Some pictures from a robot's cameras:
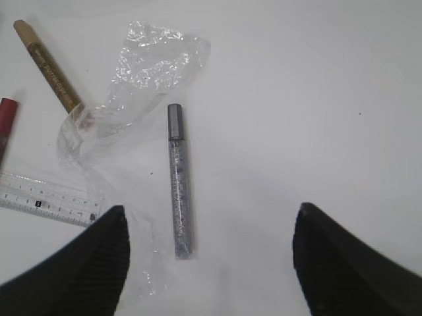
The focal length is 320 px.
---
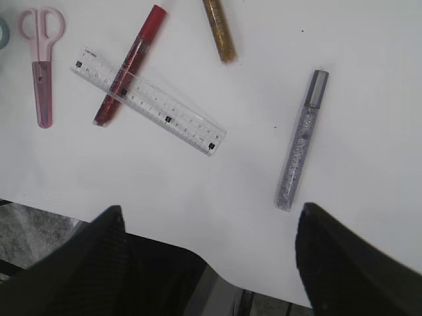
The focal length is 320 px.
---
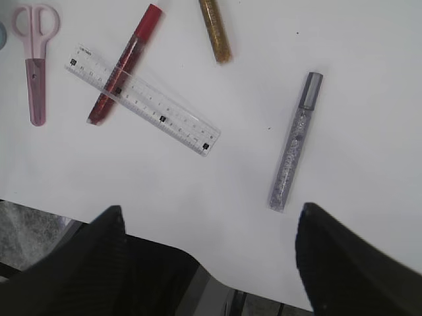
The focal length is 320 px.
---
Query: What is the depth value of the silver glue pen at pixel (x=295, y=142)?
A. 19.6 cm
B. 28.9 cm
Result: B
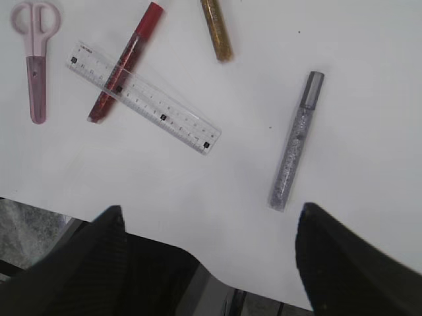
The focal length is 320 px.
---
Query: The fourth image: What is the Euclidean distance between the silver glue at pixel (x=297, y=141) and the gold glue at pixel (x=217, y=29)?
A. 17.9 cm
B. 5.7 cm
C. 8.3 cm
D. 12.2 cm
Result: D
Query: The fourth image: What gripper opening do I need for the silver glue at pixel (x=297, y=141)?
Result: 1.4 cm.
